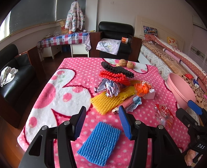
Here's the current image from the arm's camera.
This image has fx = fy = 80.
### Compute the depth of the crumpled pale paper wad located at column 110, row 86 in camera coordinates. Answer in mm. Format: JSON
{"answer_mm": 187}

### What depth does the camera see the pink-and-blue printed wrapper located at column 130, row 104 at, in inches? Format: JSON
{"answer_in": 7.2}

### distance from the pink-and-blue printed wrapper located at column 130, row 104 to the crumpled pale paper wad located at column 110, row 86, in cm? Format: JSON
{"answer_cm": 6.6}

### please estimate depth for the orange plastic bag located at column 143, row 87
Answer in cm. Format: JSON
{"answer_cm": 19.8}

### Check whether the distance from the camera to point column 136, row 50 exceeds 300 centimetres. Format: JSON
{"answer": false}

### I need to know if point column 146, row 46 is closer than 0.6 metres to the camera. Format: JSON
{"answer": false}

